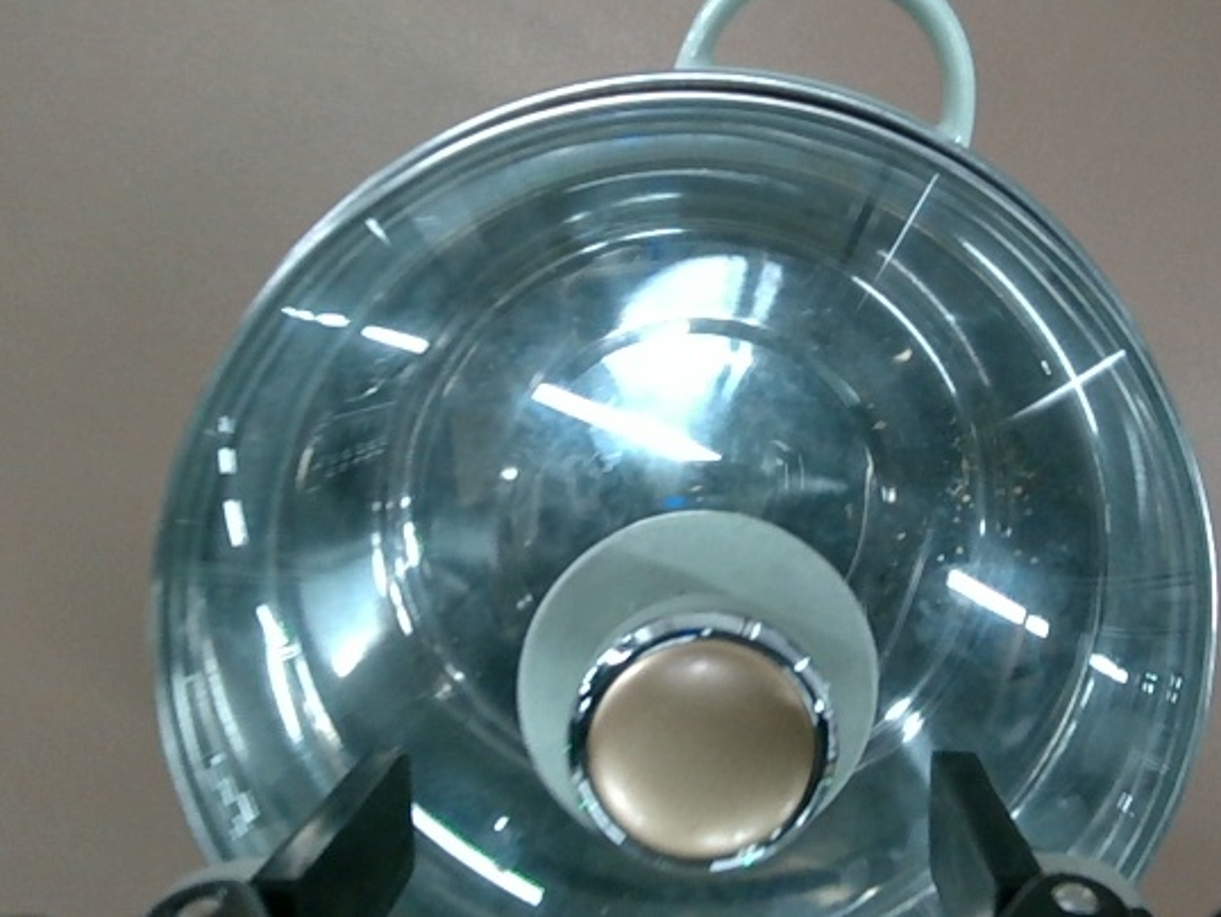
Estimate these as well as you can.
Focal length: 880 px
Grasp planning: width of the tan knob? Report lengths in metres. Reply in plain English.
roughly 0.038 meters
